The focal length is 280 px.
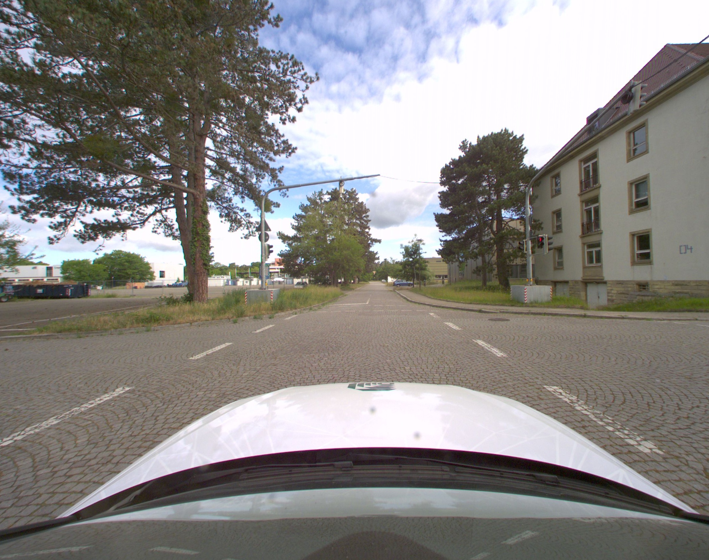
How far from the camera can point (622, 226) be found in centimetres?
1903

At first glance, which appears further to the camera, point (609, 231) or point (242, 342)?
point (609, 231)

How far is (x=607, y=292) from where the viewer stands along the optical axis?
69.2ft

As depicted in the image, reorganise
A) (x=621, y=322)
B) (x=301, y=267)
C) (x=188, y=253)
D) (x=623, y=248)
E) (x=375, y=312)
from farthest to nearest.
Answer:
1. (x=301, y=267)
2. (x=623, y=248)
3. (x=188, y=253)
4. (x=375, y=312)
5. (x=621, y=322)

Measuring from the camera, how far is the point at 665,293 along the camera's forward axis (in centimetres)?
1493

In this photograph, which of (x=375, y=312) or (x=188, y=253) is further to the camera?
(x=188, y=253)

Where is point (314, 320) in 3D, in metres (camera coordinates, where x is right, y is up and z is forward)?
(-1.48, -1.52, 10.87)

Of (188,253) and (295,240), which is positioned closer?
(188,253)

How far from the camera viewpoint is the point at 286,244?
56309 mm

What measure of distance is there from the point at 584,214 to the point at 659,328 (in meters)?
20.0

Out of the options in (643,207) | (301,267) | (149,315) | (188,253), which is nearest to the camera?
(149,315)

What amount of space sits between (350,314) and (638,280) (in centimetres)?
1974

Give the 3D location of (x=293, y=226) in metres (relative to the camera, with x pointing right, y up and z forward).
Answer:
(-11.75, 10.27, 55.57)

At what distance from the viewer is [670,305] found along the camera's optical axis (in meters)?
13.2

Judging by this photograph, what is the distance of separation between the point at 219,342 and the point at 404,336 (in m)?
4.71

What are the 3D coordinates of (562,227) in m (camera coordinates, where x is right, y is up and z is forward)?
(19.45, 4.89, 25.69)

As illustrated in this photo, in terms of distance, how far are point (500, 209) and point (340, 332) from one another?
25377mm

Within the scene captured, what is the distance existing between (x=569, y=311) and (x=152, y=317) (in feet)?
53.8

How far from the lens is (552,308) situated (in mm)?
12559

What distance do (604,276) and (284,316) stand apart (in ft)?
77.2

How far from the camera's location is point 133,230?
17942mm

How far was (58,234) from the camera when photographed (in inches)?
604

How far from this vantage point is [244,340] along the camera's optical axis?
7.48 meters
